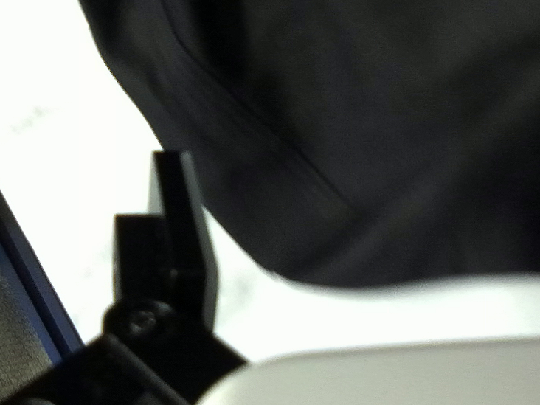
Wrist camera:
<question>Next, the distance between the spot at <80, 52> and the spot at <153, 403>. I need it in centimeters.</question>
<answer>17.5</answer>
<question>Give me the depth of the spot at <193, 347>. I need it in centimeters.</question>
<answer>10.3</answer>
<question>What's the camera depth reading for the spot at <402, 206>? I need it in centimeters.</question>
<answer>23.9</answer>
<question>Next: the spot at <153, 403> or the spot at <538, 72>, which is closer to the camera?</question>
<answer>spot at <153, 403></answer>
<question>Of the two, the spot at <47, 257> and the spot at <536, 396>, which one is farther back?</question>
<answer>spot at <47, 257></answer>
